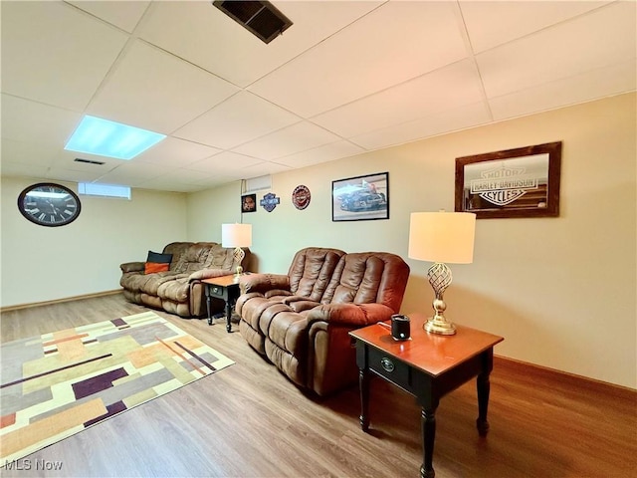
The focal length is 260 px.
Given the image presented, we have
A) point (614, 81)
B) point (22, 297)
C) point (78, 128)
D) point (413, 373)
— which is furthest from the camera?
point (22, 297)

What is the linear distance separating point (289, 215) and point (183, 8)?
3.07m

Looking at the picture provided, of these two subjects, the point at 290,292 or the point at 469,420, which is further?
the point at 290,292

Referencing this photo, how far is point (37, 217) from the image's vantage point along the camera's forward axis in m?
4.56

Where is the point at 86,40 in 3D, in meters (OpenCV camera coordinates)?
(-1.14, -0.97, 1.28)

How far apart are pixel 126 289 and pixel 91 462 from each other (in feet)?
13.1

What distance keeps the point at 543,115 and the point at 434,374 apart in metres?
2.27

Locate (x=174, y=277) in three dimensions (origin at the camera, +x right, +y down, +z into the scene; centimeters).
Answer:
(-247, 66, 450)

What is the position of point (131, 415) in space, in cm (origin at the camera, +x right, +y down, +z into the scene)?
(-130, 123, 182)

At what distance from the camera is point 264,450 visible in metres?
1.52

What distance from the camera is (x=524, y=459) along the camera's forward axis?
1438 mm

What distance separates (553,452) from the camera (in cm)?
148

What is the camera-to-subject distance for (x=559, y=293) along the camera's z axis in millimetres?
2072

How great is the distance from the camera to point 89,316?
4004mm

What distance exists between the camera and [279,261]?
14.1ft

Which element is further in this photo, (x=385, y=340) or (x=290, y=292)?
(x=290, y=292)

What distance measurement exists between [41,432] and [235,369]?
1.25 metres

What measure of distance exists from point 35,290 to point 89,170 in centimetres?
244

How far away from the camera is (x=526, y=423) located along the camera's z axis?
1.71 meters

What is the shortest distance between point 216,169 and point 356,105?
2.74 metres

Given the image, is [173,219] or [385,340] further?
[173,219]

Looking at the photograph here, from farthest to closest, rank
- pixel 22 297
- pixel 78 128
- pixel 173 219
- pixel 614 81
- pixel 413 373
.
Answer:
pixel 173 219 → pixel 22 297 → pixel 78 128 → pixel 614 81 → pixel 413 373

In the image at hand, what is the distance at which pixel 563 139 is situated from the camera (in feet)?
6.70
